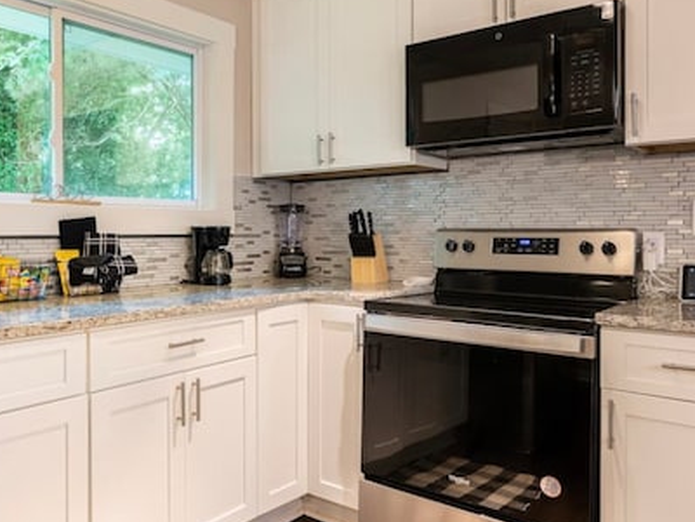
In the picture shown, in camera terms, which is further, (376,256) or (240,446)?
(376,256)

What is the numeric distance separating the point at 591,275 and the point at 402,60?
3.51 ft

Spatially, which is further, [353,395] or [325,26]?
[325,26]

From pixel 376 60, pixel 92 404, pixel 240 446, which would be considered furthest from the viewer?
pixel 376 60

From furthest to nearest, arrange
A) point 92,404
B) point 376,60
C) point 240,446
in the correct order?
point 376,60
point 240,446
point 92,404

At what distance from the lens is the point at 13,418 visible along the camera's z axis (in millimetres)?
1413

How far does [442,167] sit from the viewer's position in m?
2.61

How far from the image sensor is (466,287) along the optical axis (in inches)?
99.0

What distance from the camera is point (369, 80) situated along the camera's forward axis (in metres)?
2.53

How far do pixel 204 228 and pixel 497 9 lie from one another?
4.67 feet

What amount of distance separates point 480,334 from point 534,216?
74cm

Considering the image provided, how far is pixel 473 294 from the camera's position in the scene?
2443mm

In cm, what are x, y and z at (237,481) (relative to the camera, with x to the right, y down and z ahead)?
(-38, 75, 208)

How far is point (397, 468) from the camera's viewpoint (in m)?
2.11

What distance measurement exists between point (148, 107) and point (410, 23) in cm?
115

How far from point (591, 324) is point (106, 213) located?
170 centimetres

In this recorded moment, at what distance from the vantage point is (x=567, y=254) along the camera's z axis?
2274mm

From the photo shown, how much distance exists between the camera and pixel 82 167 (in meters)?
2.30

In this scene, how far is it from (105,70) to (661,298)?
2221mm

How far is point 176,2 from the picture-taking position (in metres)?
2.53

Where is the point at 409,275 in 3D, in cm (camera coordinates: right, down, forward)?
(26, 6, 276)

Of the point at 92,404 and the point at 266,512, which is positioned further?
the point at 266,512

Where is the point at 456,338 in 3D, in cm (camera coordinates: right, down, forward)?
(33, 24, 195)
